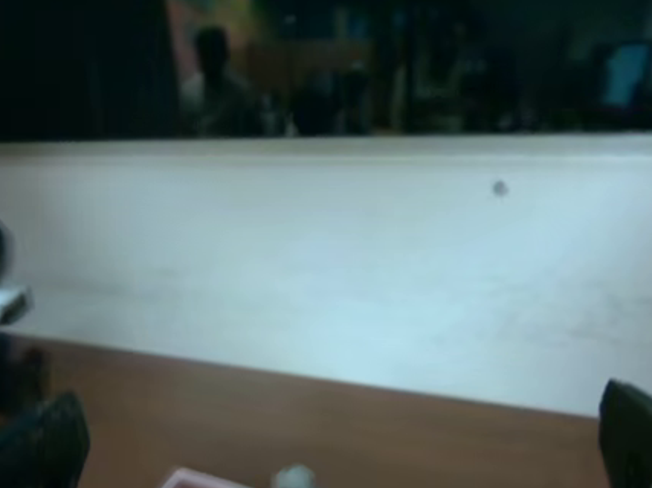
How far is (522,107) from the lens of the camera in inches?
24.50

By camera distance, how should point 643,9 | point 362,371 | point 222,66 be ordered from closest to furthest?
point 643,9 → point 222,66 → point 362,371

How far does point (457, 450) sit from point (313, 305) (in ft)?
0.950

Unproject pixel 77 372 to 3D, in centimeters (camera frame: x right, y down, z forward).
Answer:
(-44.4, 23.1, 88.3)

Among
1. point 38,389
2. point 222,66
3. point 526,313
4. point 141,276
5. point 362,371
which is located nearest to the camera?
point 38,389

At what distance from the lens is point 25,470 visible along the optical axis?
0.078 meters

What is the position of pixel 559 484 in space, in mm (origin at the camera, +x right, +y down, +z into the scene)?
(282, 290, 598)

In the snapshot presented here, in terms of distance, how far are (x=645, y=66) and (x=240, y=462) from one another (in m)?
0.701

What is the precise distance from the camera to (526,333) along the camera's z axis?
27.11 inches

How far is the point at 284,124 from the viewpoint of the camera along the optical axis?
0.728 meters

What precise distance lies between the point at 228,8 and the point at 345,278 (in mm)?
426

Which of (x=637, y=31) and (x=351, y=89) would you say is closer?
(x=637, y=31)

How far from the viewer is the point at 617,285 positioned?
2.055ft

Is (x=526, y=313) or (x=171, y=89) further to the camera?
(x=171, y=89)

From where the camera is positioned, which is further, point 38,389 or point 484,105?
point 484,105

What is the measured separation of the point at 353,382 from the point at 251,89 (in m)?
0.487

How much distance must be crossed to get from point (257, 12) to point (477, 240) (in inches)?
17.22

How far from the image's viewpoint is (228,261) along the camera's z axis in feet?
2.641

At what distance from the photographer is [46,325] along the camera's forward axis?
39.21 inches

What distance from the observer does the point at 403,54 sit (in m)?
0.645

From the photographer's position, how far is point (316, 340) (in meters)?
0.806

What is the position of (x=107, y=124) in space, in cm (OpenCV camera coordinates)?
(-36.7, -20.2, 82.6)

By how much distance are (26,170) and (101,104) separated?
198 mm
